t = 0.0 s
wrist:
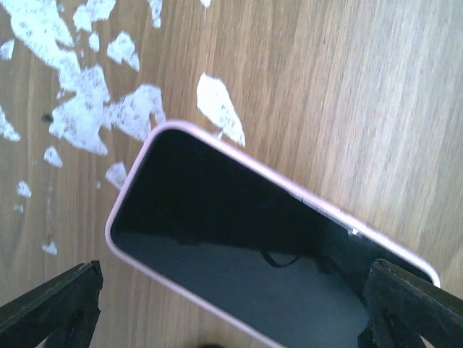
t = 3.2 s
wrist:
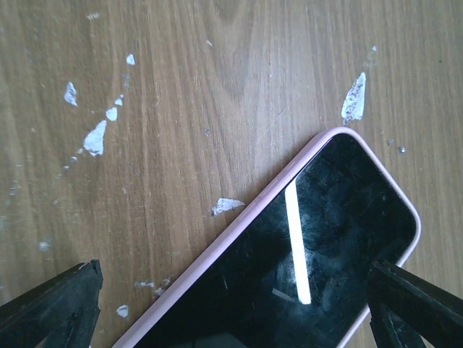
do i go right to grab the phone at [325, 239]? Yes
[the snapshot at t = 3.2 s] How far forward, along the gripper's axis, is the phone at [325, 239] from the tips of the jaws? 3.2 cm
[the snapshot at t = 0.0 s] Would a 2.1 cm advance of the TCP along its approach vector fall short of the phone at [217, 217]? Yes
